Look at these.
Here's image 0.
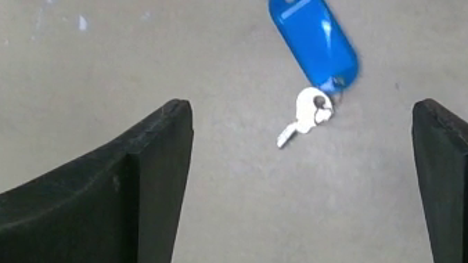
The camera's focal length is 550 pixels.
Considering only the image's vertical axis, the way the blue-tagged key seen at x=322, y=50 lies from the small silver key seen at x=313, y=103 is up.
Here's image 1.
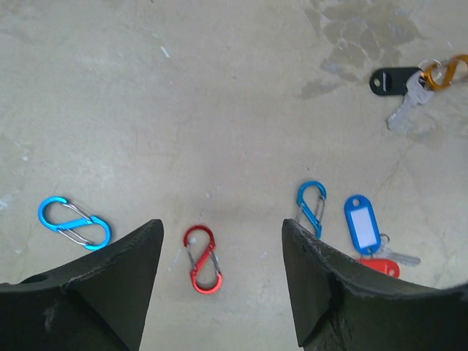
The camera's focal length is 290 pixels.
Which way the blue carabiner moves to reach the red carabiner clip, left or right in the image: right.
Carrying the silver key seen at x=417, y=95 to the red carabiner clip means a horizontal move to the left in the frame.
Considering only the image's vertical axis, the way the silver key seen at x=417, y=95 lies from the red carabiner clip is up.
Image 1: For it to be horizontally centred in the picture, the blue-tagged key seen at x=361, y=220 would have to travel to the left.
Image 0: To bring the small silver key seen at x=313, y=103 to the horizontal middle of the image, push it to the left.
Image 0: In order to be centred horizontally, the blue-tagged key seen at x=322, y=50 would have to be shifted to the left.
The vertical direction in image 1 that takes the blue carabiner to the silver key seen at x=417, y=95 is up.
